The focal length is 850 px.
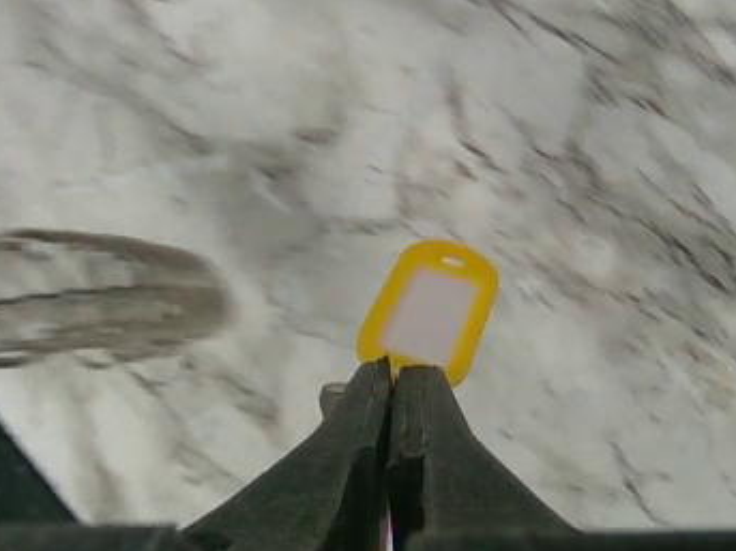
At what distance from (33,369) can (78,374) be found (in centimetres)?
2.8

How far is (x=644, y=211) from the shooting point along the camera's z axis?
221 mm

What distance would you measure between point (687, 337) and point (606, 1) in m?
0.09

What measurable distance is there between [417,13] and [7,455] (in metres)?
0.27

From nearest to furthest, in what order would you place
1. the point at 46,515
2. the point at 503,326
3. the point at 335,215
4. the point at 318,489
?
the point at 318,489
the point at 503,326
the point at 335,215
the point at 46,515

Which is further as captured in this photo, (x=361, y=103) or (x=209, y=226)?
(x=209, y=226)

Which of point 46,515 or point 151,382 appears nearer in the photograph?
point 151,382

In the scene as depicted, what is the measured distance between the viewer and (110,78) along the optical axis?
1.044 feet

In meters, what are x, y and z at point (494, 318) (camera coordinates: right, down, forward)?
(0.038, 0.013, 0.249)

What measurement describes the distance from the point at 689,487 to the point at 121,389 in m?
0.22

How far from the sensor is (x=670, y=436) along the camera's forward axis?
0.743 ft

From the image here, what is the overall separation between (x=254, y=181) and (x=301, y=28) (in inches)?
2.09

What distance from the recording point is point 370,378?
0.436 feet

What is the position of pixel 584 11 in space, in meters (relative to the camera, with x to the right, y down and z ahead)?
(0.058, -0.071, 0.223)

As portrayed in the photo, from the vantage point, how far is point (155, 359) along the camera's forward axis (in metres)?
0.33

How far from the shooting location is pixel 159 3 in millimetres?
301

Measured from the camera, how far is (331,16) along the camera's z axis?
0.868ft

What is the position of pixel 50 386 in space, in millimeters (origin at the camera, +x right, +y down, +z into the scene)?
(-131, 46, 362)

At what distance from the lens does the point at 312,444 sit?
0.10m

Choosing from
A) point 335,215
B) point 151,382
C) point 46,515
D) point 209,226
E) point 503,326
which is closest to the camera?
point 503,326

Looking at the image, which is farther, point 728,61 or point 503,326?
point 503,326

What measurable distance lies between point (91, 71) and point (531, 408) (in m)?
0.20

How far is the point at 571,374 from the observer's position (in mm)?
239
